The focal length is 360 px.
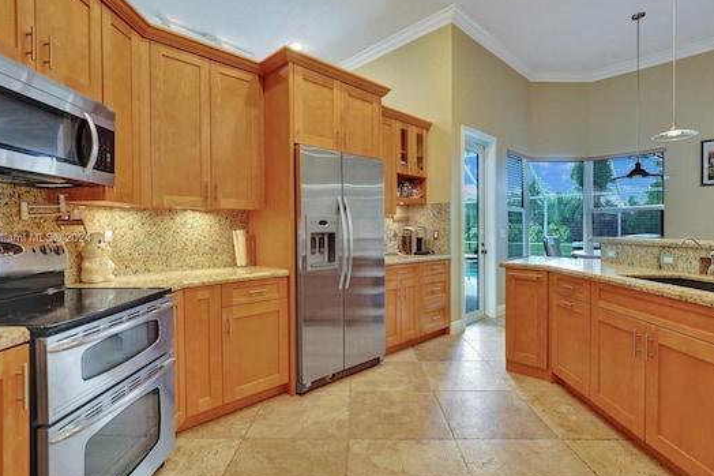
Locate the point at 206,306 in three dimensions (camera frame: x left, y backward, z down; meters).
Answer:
(0.94, -2.25, 0.42)

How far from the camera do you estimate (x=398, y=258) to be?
381 cm

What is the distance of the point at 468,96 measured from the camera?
14.3ft

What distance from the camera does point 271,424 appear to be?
230 centimetres

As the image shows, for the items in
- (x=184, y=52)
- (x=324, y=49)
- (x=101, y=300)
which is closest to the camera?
(x=101, y=300)

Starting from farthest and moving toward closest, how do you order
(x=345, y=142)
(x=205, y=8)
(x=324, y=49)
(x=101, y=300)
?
1. (x=324, y=49)
2. (x=205, y=8)
3. (x=345, y=142)
4. (x=101, y=300)

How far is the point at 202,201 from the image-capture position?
2.53m

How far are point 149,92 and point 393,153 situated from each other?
2.37 metres

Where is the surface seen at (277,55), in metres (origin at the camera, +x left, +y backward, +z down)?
(0.59, -2.67, -1.34)

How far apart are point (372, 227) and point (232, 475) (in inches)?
79.4

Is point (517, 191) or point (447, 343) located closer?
point (447, 343)

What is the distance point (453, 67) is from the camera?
4.08 meters

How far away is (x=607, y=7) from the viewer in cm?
394

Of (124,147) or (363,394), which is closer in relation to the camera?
(124,147)

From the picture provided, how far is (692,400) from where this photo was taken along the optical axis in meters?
1.67

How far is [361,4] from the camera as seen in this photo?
3767 millimetres

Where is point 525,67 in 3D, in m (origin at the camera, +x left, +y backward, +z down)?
(-2.45, -5.34, -2.48)

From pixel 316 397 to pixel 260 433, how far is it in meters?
0.55

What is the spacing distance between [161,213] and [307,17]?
8.86ft

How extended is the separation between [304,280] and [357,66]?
361 centimetres

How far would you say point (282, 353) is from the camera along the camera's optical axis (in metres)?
2.65

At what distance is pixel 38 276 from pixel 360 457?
75.5 inches
